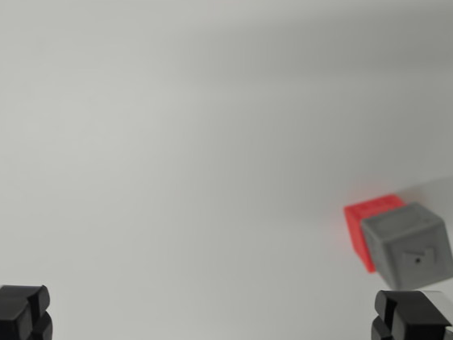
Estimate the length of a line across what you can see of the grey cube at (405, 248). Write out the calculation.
Real size ≈ 6.9 cm
Opposite edges: (372, 260), (447, 235)
Size in the image = √((447 - 372)² + (260 - 235)²) = 79 px
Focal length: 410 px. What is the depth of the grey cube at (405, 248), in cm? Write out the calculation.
Distance from the camera = focal length · real size / size in the image = 410 · 6.9 / 79 = 35.8 cm
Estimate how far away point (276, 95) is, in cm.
41.9
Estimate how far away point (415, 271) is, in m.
0.353
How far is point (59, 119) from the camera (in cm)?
43.4
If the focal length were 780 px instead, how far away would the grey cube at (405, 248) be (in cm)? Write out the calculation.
Distance from the camera = focal length · real size / size in the image = 780 · 6.9 / 79 = 68.1 cm
